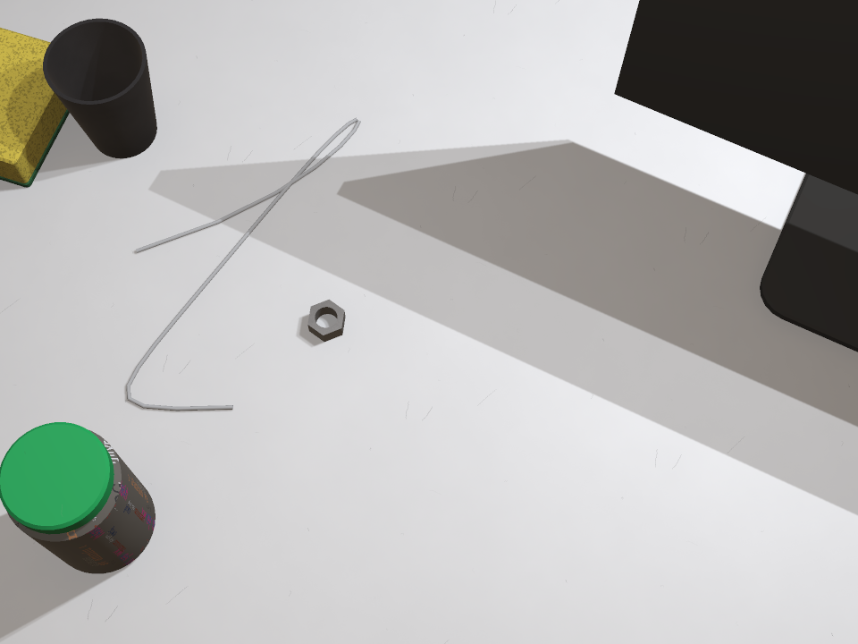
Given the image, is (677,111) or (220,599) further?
(677,111)

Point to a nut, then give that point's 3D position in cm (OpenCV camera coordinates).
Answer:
[321, 311], at (-8.1, -0.8, 89.9)

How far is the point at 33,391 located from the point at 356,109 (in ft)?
1.110

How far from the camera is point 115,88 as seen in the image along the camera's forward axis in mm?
957

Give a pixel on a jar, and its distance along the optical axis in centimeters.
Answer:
[76, 497], 71.8 centimeters

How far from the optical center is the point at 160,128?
96.9 cm

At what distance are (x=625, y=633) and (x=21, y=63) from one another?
634 millimetres

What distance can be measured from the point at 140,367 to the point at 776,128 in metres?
0.494

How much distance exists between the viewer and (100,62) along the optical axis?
0.929 m

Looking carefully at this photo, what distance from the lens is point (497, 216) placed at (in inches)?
37.00

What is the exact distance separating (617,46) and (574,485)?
1.258ft

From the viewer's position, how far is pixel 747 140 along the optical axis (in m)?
0.873

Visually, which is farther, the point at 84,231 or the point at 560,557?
the point at 84,231

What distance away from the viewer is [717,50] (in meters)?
0.803

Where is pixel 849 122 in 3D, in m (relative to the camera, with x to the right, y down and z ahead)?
(0.284, -0.135, 0.804)

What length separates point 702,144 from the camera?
0.967m

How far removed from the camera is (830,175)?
863 millimetres

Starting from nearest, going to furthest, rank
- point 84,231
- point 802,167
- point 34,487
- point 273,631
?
point 34,487 < point 273,631 < point 802,167 < point 84,231

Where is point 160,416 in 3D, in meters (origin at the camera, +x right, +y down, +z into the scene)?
(-0.197, 0.069, 0.874)
